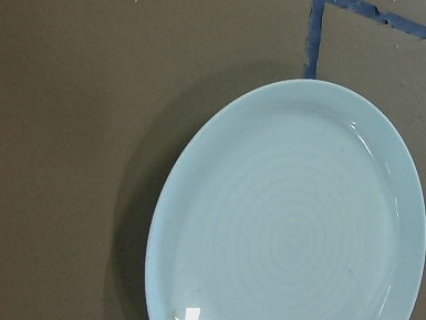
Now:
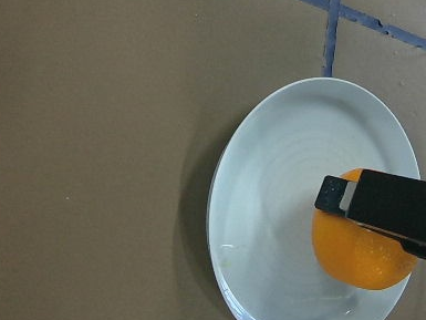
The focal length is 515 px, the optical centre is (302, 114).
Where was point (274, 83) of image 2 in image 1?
[241, 86]
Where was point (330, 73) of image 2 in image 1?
[313, 72]
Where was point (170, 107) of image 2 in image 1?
[100, 120]
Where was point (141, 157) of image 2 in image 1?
[58, 186]
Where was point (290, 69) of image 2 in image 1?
[262, 68]
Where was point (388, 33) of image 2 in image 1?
[388, 23]
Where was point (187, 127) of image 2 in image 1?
[123, 145]
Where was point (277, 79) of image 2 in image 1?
[244, 81]
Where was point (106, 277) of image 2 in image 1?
out of view
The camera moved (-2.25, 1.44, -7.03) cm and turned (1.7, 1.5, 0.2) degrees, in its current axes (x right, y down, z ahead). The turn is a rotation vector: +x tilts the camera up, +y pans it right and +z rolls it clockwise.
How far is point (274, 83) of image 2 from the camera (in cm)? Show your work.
In image 1: (241, 86)
Lens distortion: small
With the camera's turn undone = (241, 86) rotated by (-1.7, -1.5, -0.2) degrees = (227, 101)
Shift in x = 227 − 274 = -47 px
Pixels from centre = 227 − 302 = -75 px
Depth = (focal length × move right − pixels from centre × move ahead) / shift = (515 × (-2.25) − (-75) × (-7.03)) / (-47) = (-1158.75 − 527.25) / (-47) = -1686 / (-47) = 35.9 cm
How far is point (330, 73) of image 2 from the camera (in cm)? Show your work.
In image 1: (313, 72)
Lens distortion: small
With the camera's turn undone = (313, 72) rotated by (-1.7, -1.5, -0.2) degrees = (299, 87)
Shift in x = 299 − 330 = -31 px
Pixels from centre = 299 − 302 = -3 px
Depth = (focal length × move right − pixels from centre × move ahead) / shift = (515 × (-2.25) − (-3) × (-7.03)) / (-31) = (-1158.75 − 21.09) / (-31) = -1179.84 / (-31) = 38.1 cm
